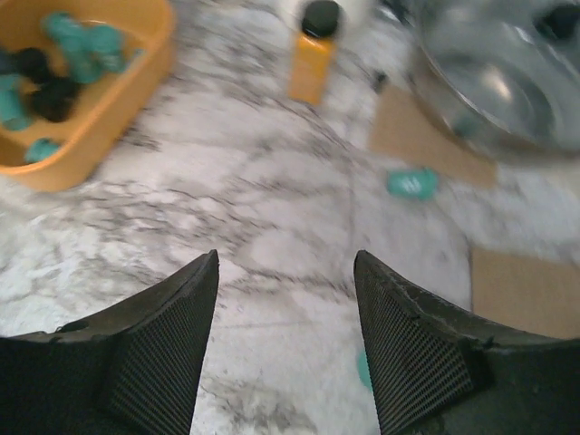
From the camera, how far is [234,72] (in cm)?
42.7

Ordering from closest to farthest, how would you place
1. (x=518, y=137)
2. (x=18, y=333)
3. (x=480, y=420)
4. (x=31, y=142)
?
(x=480, y=420)
(x=18, y=333)
(x=518, y=137)
(x=31, y=142)

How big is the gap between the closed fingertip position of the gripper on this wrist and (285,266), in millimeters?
198

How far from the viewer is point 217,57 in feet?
1.42

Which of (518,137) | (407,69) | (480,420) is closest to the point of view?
(480,420)

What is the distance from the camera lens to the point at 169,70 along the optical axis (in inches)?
15.96

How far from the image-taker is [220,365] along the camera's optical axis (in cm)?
30.7

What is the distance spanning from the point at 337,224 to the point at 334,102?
15.5 cm

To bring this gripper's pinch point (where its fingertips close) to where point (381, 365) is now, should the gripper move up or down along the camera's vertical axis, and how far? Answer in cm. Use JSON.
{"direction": "down", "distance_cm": 2.6}

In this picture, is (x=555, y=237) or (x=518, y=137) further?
(x=555, y=237)

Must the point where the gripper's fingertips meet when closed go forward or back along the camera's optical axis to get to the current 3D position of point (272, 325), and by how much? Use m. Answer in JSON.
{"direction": "forward", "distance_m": 0.174}

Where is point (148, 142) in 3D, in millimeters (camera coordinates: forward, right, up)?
(381, -154, 82)

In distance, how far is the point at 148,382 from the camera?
0.243ft

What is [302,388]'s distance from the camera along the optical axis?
30.6cm

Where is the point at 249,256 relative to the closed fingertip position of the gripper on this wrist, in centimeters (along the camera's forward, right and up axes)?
(19.6, -3.5, -1.8)

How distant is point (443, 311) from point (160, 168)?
1.123 ft

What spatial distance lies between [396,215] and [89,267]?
306 mm

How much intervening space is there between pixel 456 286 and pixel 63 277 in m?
0.37

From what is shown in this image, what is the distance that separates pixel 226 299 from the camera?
328 millimetres

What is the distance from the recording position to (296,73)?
37.9 cm

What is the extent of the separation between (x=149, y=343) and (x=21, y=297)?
12.49 inches

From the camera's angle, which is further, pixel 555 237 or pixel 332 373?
pixel 555 237

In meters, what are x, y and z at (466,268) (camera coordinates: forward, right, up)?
(0.362, 0.178, -0.050)

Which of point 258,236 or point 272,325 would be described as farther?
point 258,236

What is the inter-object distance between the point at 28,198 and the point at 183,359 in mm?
340

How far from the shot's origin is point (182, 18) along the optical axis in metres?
0.45

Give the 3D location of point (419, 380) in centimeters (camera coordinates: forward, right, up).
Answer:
(7.6, 2.7, -3.5)
